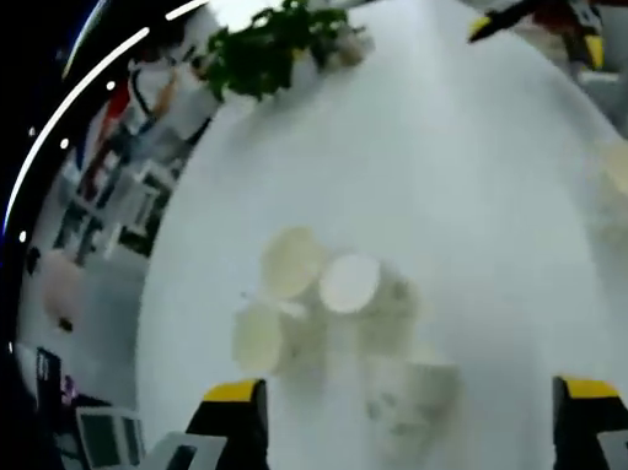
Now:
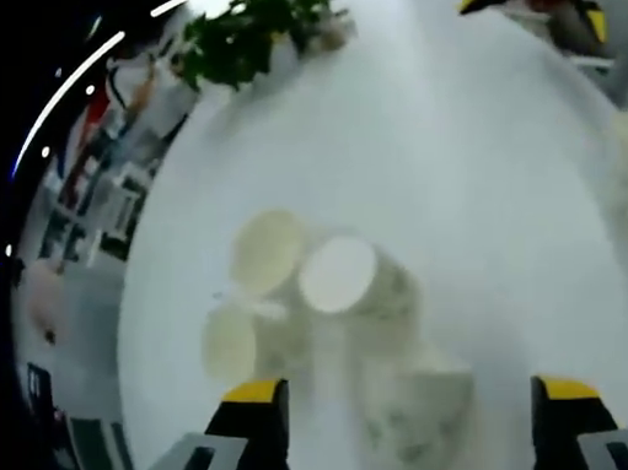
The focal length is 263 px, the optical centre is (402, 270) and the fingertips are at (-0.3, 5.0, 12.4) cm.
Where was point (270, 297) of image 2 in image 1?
[295, 299]
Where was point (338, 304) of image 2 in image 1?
[349, 307]
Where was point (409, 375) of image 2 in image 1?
[402, 367]
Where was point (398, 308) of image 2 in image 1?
[397, 312]
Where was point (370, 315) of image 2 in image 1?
[374, 317]
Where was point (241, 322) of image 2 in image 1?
[269, 318]
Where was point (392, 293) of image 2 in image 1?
[393, 300]
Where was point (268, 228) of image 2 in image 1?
[292, 243]
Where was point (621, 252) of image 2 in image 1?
[604, 270]
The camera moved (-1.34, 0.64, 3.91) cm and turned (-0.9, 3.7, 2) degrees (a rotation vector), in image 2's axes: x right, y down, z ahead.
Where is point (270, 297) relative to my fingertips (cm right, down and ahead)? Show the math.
In image 1: (295, 299)
Lens distortion: too large to triangulate
Depth by eye: about 15.2 cm
Right of the camera: about -8.4 cm
Down from the camera: about 1.8 cm
From the fingertips = (right, down, depth) - fingertips = (-8.4, 1.8, 15.2) - (-0.3, 5.0, 12.4) = (-8.1, -3.2, 2.8) cm
If I closed now, would that point be between the fingertips? no
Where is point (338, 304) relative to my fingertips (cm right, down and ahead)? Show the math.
In image 1: (349, 307)
Lens distortion: small
Without the rotation = (349, 307) rotated by (0.9, -3.7, -2) degrees = (332, 305)
Disparity in x = 332 - 338 = -6 px, too small to triangulate
Depth by eye: about 13.8 cm
Right of the camera = (x - centre x) * depth / focal length = (338 - 402) * 13.8 / 263 = -3.4 cm
Down from the camera = (y - centre y) * depth / focal length = (304 - 270) * 13.8 / 263 = 1.8 cm
From the fingertips = (right, down, depth) - fingertips = (-3.4, 1.8, 13.8) - (-0.3, 5.0, 12.4) = (-3.1, -3.2, 1.4) cm
If I closed now, would that point be between the fingertips? no
